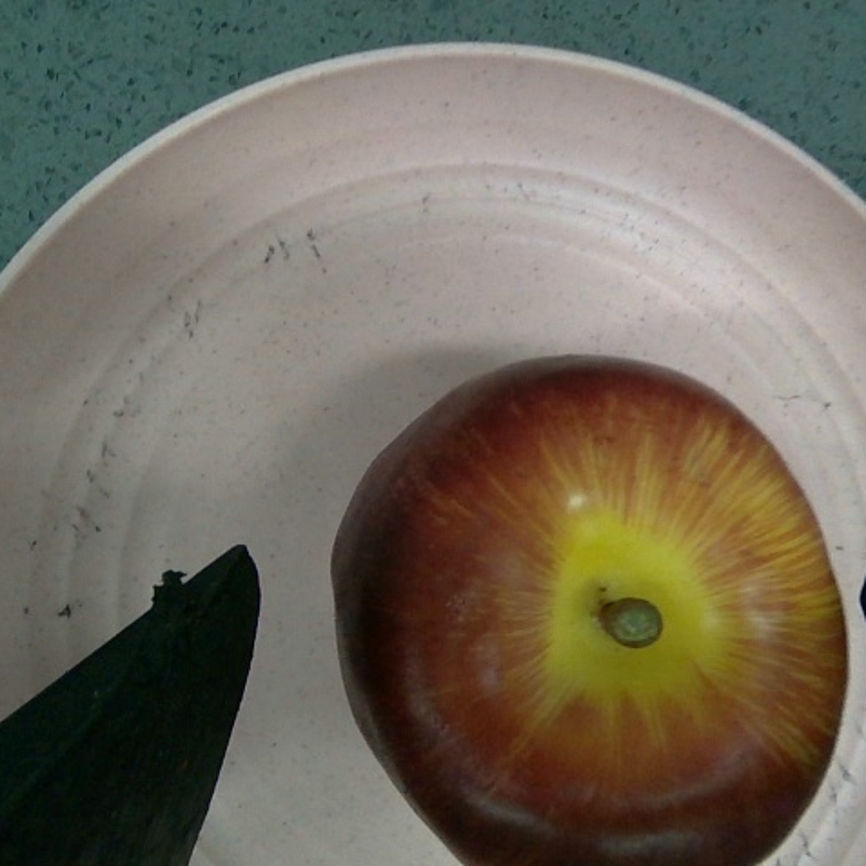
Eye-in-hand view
[request] If I flick the plate seen at [173, 385] sideways toward whichever left-or-right border of the image is farthest, does it go right or left?
[reply] right
[request] Gust hitting the apple on its centre-facing side: would it move left or right in the photo?
[reply] right
